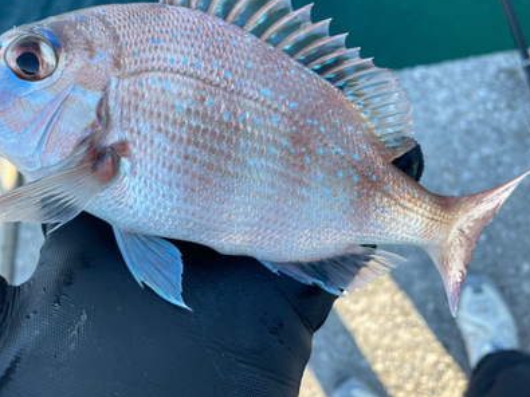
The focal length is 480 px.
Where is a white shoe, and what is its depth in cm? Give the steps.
Location: (485, 319)
Endpoints: (475, 274), (491, 352)
Size in the image = √((491 − 475)² + (352 − 274)²) = 80 px
Actual size ≈ 14.0 cm
Distance from the camera = focal length × actual size ÷ size in the image = 480 × 14.0 ÷ 80 = 84.0 cm
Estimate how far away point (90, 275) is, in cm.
55.1
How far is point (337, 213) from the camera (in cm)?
58.8
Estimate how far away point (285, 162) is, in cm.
55.8
